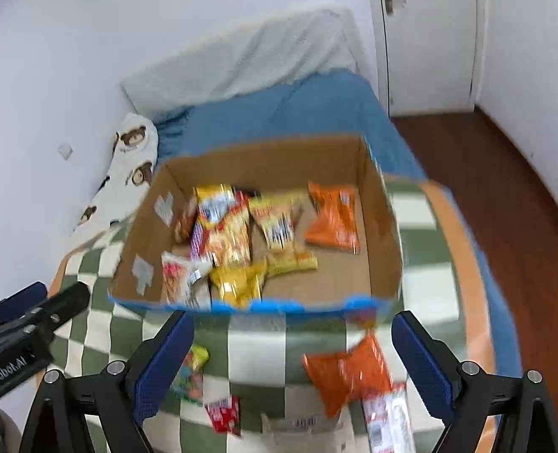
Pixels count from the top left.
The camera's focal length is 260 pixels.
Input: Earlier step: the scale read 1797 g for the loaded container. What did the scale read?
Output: 1797 g
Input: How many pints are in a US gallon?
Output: 8 pints
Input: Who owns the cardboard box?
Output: The photo can't show who owns the cardboard box.
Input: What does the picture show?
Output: An open cardboard box of colourful snack packets sits on a bed, with more packets lying in front of it and black gripper parts at the edges.
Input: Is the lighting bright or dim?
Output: The lighting is fairly bright and even.
Input: Guess how far point 173,351 is from the lens. No need to be exact. Use a full sentence.
Output: Along the camera's viewing axis, point 173,351 is 9 centimetres out.
Input: Range to the box at 382,224? No need to be exact. Use a full sentence.
Output: The photo places the box at 382,224 at a depth of 29 centimetres.
